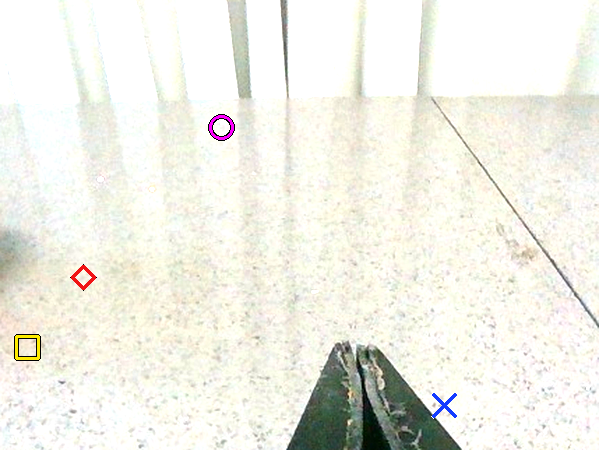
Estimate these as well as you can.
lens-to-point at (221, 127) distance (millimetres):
642
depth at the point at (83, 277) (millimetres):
384
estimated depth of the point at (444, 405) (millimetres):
285
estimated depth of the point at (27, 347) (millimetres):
322
